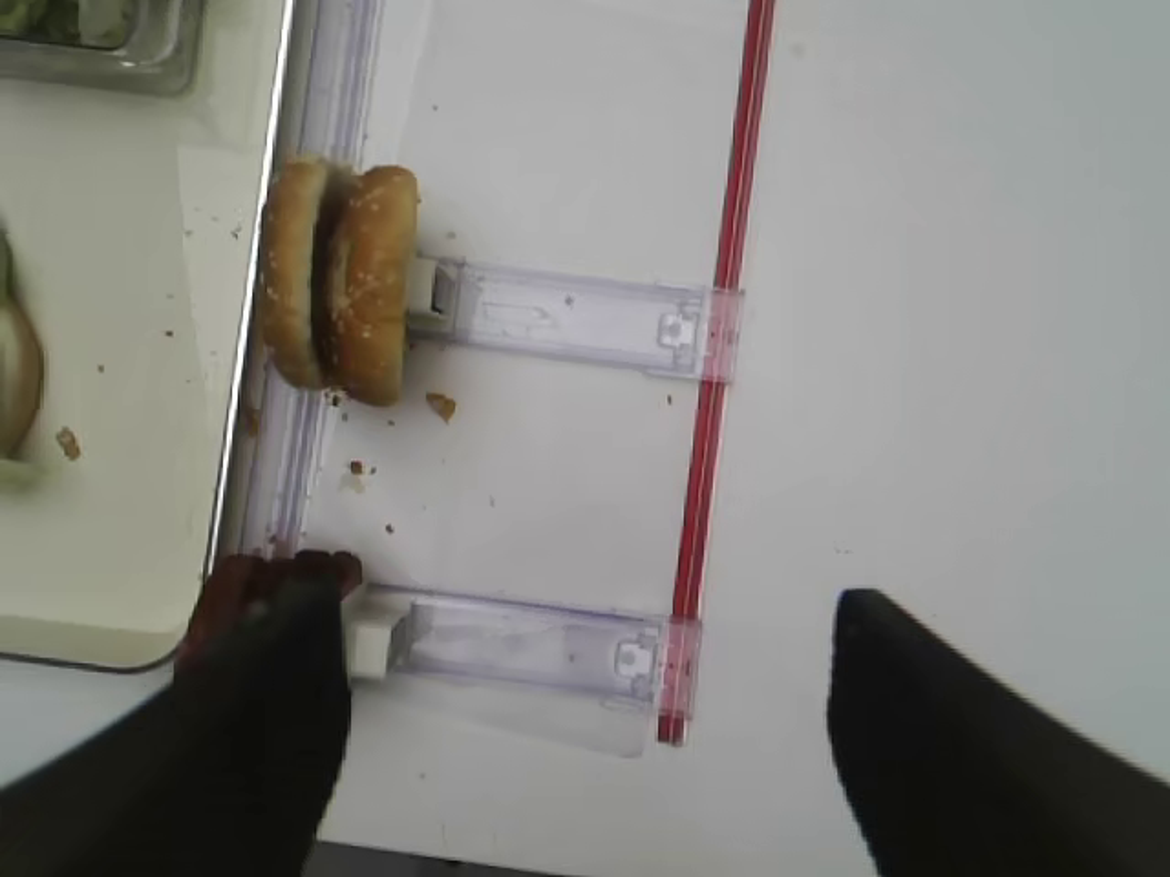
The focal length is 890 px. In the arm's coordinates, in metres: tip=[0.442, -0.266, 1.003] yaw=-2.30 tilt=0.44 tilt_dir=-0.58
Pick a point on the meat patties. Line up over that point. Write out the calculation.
Meat patties: pixel (276, 570)
Where the gripper would land: (623, 524)
Error right in the picture ≈ -0.122 m
Error up in the picture ≈ -0.015 m
Picture right, in the arm's axes = (cos(yaw), sin(yaw)) = (cos(-2.30), sin(-2.30)) = (-0.666, -0.746)
Picture up, in the arm's axes = (-sin(yaw), cos(yaw)) = (0.746, -0.666)
Move = error right · picture right + error up · picture up = -0.122 · (-0.666, -0.746) + (-0.015) · (0.746, -0.666) = (0.070, 0.101) m
Goal = tip + move = (0.442, -0.266) + (0.070, 0.101) = (0.512, -0.165) m
Length of the move = √(0.070² + 0.101²) = 0.123 m
Lined up before moving (within 0.02 m)? 0.123 ≥ 0.02, so no
